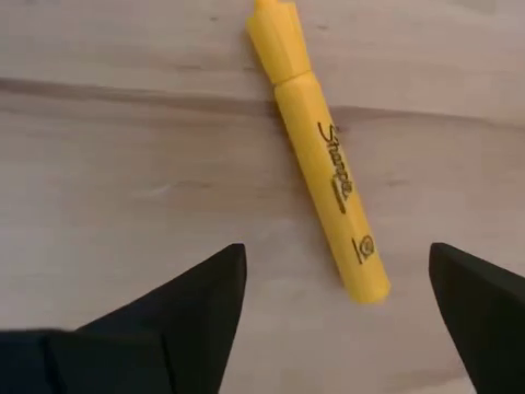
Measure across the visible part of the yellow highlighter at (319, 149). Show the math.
Actual span ≈ 1.6 cm
Endpoints: (298, 157), (339, 143)
Apparent span = √((339 − 298)² + (157 − 143)²) = 43 px
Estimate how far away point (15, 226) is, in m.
0.119
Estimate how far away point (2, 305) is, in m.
0.122
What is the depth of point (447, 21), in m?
0.156
